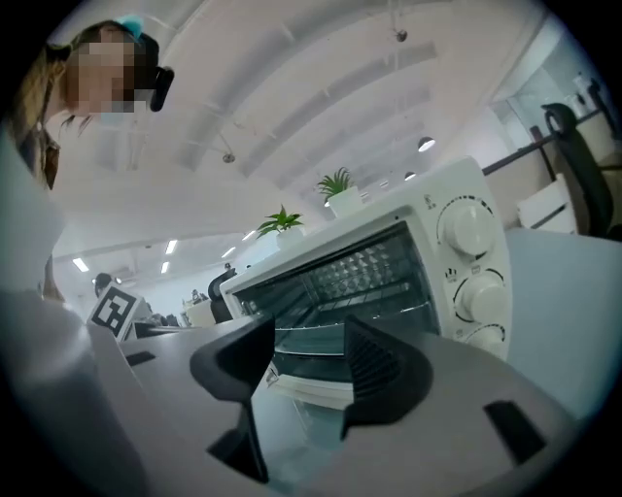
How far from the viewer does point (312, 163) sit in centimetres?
384.9

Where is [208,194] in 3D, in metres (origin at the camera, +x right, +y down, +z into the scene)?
(-2.154, -1.069, 2.585)

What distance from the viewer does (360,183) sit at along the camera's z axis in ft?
16.223

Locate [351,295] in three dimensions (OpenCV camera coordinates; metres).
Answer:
(0.113, 0.144, 0.405)

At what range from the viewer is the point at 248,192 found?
347.5 cm

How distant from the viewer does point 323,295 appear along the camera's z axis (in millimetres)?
452

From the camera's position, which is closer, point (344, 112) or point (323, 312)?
point (323, 312)

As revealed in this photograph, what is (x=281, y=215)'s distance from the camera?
0.296 metres

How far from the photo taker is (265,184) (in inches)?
158.41

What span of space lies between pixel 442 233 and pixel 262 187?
442.3 centimetres

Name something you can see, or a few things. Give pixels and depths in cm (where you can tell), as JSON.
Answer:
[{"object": "rack", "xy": [374, 310], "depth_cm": 32.1}, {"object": "tray", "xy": [321, 341]}]

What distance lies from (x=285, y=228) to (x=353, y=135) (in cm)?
420.3

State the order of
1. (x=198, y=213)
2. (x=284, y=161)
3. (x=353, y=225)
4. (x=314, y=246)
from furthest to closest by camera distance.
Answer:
(x=284, y=161), (x=198, y=213), (x=314, y=246), (x=353, y=225)

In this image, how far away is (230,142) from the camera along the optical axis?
7.138 ft

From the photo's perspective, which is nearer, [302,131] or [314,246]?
[314,246]

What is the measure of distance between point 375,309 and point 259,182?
4367 mm

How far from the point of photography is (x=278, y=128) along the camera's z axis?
2502 mm

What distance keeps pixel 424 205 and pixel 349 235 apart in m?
0.069
